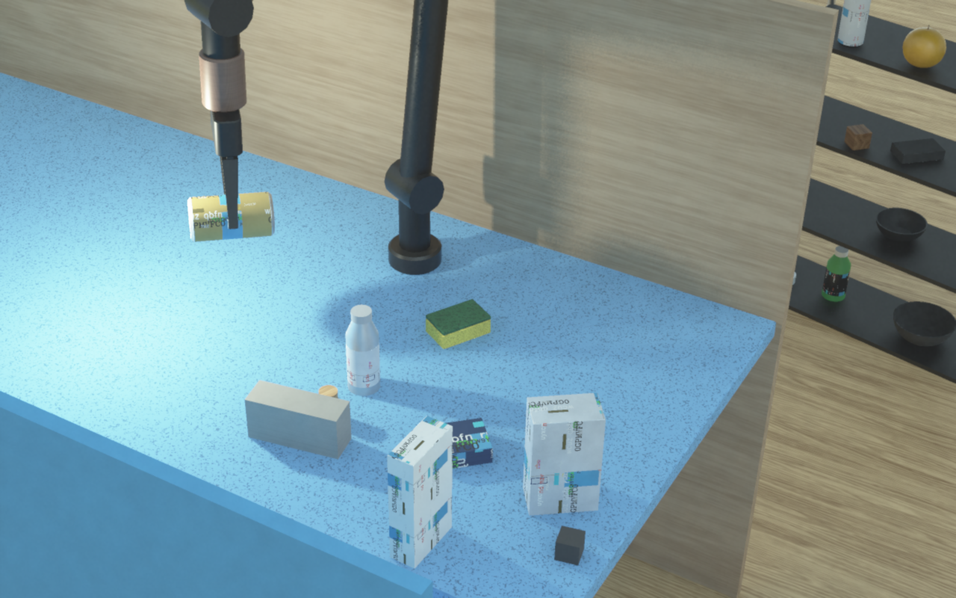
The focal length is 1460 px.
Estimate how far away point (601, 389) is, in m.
2.160
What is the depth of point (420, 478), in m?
1.784
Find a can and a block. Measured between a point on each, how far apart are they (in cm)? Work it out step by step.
Can: pixel (216, 217), depth ≈ 212.2 cm
Block: pixel (298, 418), depth ≈ 200.6 cm
Offset across the image ≈ 31.4 cm
Depth offset = 212.2 − 200.6 = 11.6 cm
Total distance = √(offset across the image² + depth offset²) = √(31.4² + 11.6²) = 33.5 cm
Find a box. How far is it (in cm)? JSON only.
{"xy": [420, 491], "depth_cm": 179.5}
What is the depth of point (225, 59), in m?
1.989
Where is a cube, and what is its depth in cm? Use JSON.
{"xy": [569, 545], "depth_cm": 184.9}
